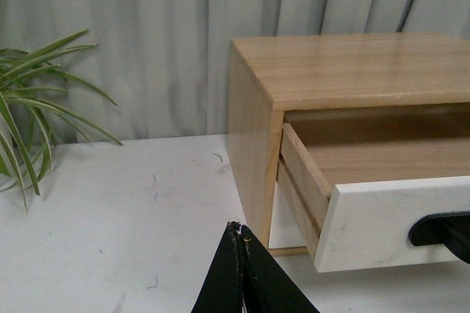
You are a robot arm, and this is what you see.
### Teleop check — nudging the hand 0.15 m forward, would it still be short of the drawer seen at (x=385, y=216)? (yes/no)
no

### teleop check: sideways distance from claw to the drawer seen at (x=385, y=216) in m? No need to be exact. Just the number. Count right as positive.
0.12

